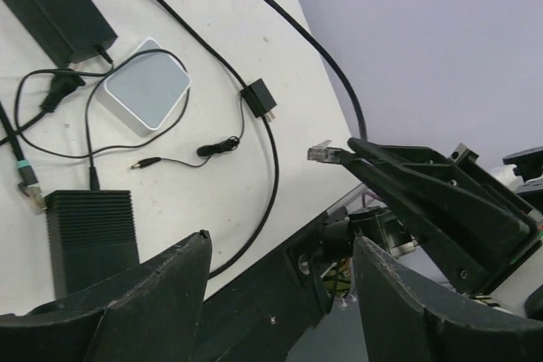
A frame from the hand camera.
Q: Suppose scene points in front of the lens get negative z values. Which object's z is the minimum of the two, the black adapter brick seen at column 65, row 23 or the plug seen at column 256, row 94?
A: the plug
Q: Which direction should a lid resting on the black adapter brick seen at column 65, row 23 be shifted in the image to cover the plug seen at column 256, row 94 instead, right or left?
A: right
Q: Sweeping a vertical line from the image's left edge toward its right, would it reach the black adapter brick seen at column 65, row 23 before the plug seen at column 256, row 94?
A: yes
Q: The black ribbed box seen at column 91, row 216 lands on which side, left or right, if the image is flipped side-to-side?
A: right
